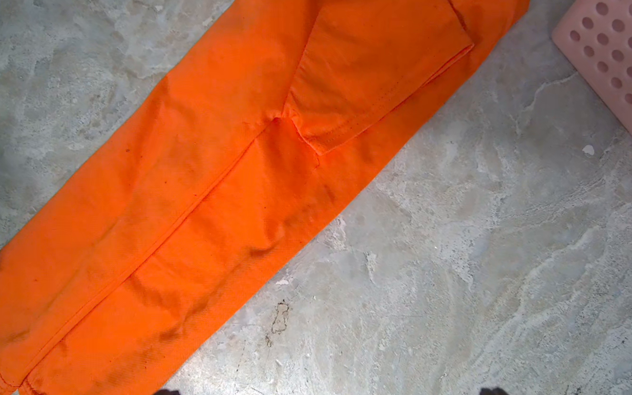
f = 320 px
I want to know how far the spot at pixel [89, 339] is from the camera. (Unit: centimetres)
30.0 centimetres, roughly.
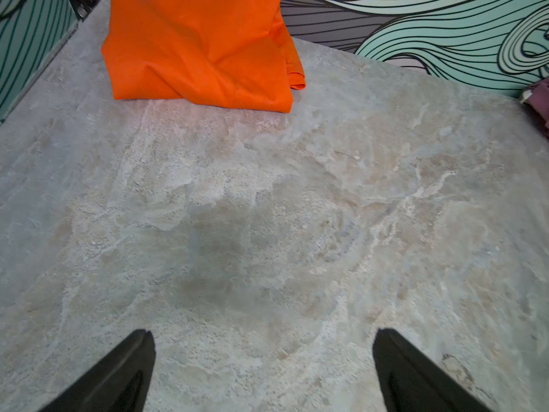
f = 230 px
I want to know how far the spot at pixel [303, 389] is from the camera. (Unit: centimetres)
18.2 centimetres, roughly.
